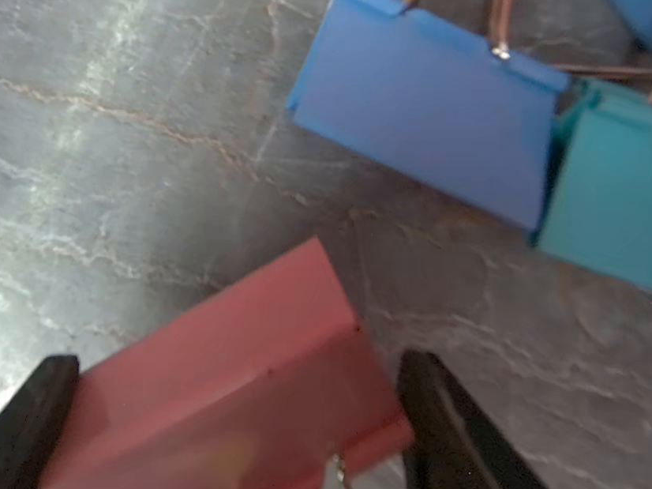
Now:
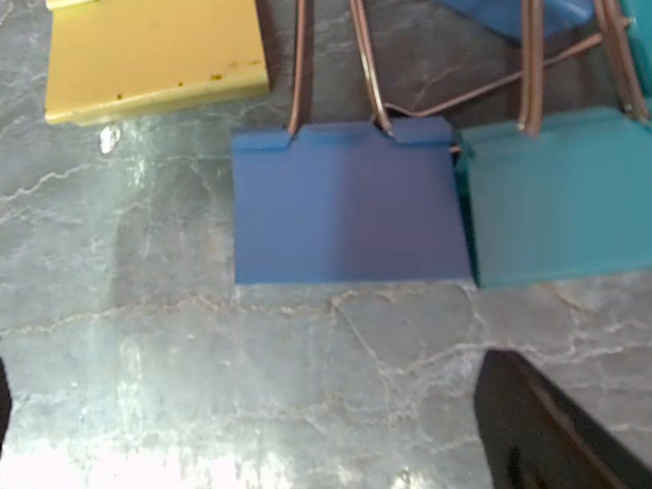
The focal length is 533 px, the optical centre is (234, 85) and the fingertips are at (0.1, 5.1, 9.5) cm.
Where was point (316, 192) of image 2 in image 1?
[405, 73]
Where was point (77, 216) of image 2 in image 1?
out of view
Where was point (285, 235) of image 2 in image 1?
[357, 96]
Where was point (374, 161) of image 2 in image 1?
[476, 75]
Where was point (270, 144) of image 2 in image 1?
[378, 6]
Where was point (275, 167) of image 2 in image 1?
[374, 32]
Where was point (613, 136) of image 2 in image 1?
out of view
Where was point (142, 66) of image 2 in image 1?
out of view
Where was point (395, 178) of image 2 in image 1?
[489, 100]
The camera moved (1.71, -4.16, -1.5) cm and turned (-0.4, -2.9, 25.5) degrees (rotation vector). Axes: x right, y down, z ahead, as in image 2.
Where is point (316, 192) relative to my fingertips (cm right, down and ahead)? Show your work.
Match in image 1: (405, 73)
Lens distortion: small
Without the rotation = (405, 73) rotated by (0.4, 2.9, -25.5) degrees = (411, -11)
Shift in y = -11 - 192 = -203 px
Pixels from centre = -11 - 85 = -96 px
Depth = (focal length * move down - pixels from centre * move ahead) / shift = (533 * (-4.16) - (-96) * (-1.5)) / (-203) = (-2217.28 - 144) / (-203) = -2361.28 / (-203) = 11.6 cm
Right of the camera = (x - centre x) * depth / focal length = (316 - 234) * 11.6 / 533 = 1.8 cm
Down from the camera = (y - centre y) * depth / focal length = (192 - 85) * 11.6 / 533 = 2.3 cm
From the fingertips = (right, down, depth) - fingertips = (1.8, 2.3, 11.6) - (0.1, 5.1, 9.5) = (1.7, -2.8, 2.1) cm
Would the fingertips close on that exact spot? no
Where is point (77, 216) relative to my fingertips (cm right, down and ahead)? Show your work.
Match in image 1: out of view, so can't triangulate
Estimated depth: about 14.3 cm
Right of the camera: about -4.2 cm
Down from the camera: about 3.3 cm
From the fingertips = (right, down, depth) - fingertips = (-4.2, 3.3, 14.3) - (0.1, 5.1, 9.5) = (-4.3, -1.8, 4.8) cm
Would the fingertips close on that exact spot? no
